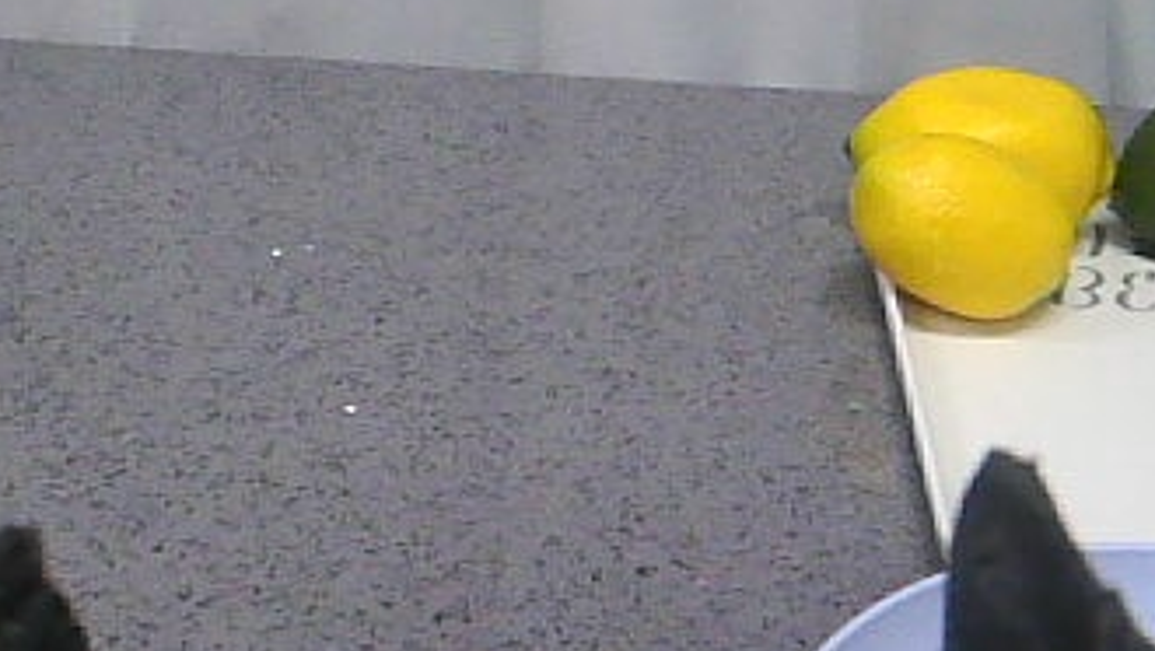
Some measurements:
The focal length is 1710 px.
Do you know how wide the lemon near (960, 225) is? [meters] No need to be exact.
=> The span of the lemon near (960, 225) from edge to edge is 0.07m.
